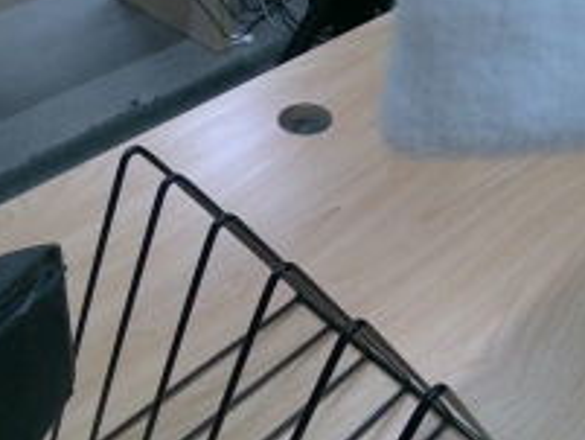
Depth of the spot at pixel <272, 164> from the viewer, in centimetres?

~53 cm

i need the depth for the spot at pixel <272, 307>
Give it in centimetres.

~42 cm

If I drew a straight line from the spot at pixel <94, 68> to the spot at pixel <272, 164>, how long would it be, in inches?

~55 in

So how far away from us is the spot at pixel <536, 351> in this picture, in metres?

~0.39 m

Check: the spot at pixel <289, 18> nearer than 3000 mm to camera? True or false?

true

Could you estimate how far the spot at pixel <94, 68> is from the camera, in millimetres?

~1769 mm

